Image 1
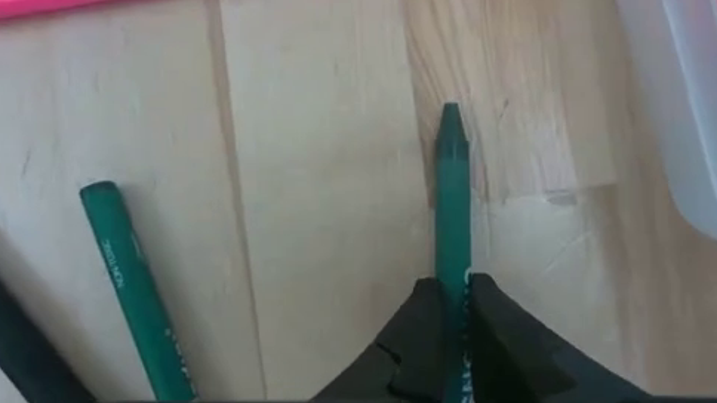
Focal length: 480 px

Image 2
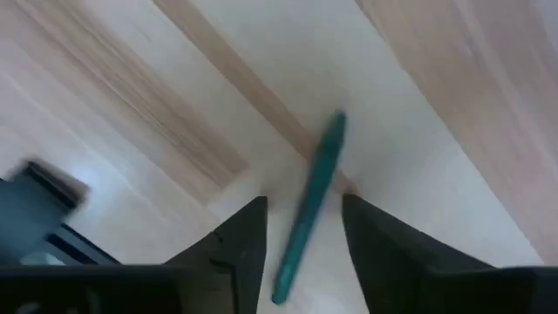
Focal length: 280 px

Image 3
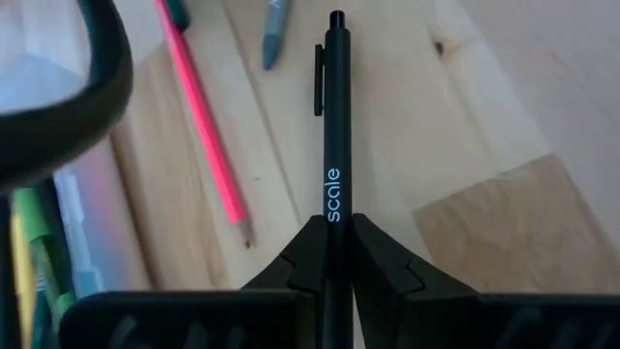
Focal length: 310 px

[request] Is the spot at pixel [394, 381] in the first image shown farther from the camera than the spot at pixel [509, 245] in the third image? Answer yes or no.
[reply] No
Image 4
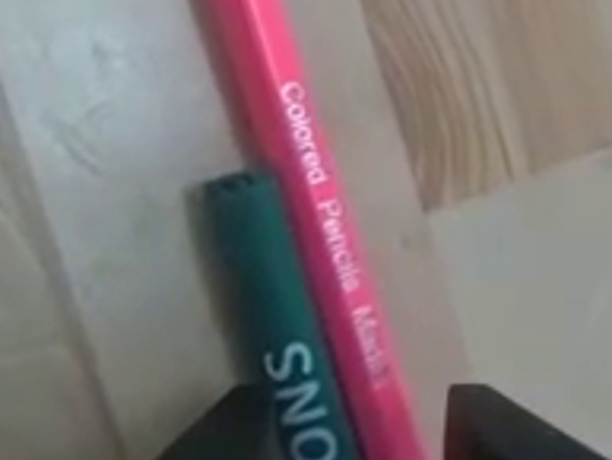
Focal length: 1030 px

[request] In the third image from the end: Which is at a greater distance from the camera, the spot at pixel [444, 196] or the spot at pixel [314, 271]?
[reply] The spot at pixel [314, 271]
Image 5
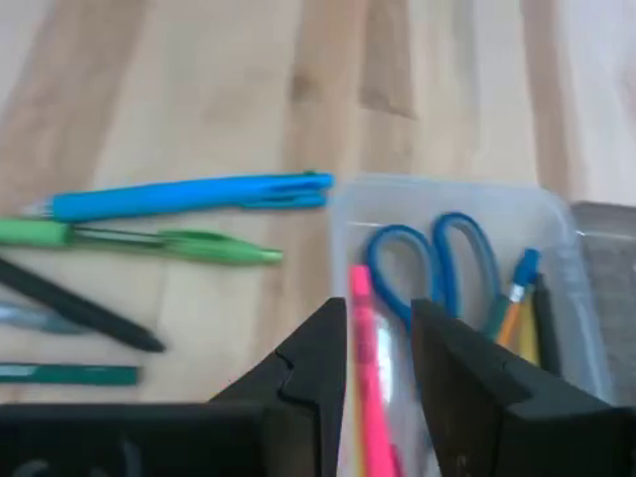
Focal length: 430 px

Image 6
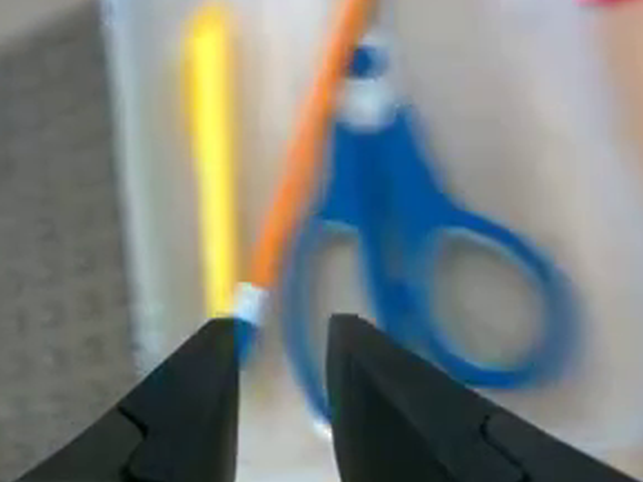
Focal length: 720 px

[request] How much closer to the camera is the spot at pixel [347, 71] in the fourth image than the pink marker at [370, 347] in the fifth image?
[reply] 3.3 inches
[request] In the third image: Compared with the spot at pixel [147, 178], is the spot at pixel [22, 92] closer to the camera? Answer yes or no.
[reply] No
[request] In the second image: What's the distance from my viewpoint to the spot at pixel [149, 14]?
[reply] 3.4 inches
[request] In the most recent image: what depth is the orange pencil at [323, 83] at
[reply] 8.9 inches
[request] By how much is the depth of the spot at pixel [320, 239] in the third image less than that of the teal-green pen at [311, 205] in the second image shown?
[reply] 1.0 inches
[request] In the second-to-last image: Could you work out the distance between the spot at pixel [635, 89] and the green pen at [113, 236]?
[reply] 16.2 inches
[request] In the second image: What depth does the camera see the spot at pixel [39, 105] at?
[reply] 4.0 inches
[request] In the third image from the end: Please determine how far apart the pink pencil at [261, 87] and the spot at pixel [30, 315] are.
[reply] 1.4 inches
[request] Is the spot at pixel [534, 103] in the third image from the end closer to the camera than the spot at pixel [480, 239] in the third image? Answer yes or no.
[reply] No
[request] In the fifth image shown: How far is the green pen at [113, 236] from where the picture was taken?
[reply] 8.0 inches
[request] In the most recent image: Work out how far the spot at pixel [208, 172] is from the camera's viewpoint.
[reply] 9.3 inches
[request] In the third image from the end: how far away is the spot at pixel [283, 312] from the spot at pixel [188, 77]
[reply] 1.1 inches
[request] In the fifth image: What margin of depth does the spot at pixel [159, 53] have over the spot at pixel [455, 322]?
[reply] 6.2 inches
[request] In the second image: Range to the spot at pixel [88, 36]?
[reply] 3.5 inches
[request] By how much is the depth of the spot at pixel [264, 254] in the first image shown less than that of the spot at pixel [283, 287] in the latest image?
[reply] 4.7 inches
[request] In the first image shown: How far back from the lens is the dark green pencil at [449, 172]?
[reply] 3.6 inches
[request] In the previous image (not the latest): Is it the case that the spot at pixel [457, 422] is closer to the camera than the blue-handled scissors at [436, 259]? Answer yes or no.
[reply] Yes
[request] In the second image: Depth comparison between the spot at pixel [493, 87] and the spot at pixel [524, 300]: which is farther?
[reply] The spot at pixel [493, 87]
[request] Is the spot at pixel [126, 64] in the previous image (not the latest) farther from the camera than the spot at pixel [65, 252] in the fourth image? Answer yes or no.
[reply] Yes
